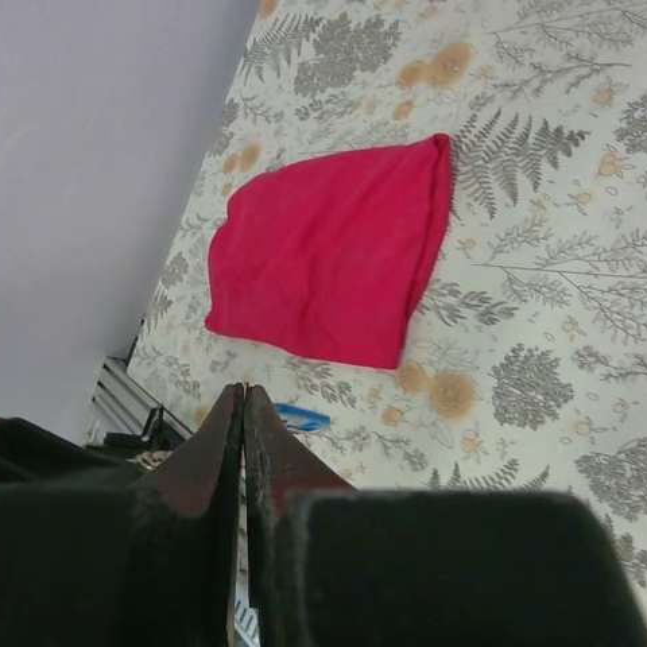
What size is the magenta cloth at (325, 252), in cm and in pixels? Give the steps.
Actual span ≈ 21.9 cm
Opposite edges: (311, 358), (340, 154)
Apparent span = √((340 − 311)² + (358 − 154)²) = 206 px
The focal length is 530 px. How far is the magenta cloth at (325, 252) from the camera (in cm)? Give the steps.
Distance from the camera = focal length × actual span ÷ apparent span = 530 × 21.9 ÷ 206 = 56.3 cm
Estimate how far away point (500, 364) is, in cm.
40.4
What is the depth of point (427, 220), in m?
0.47
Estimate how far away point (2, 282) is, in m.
0.75
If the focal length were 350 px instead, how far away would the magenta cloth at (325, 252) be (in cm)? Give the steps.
Distance from the camera = focal length × actual span ÷ apparent span = 350 × 21.9 ÷ 206 = 37.2 cm
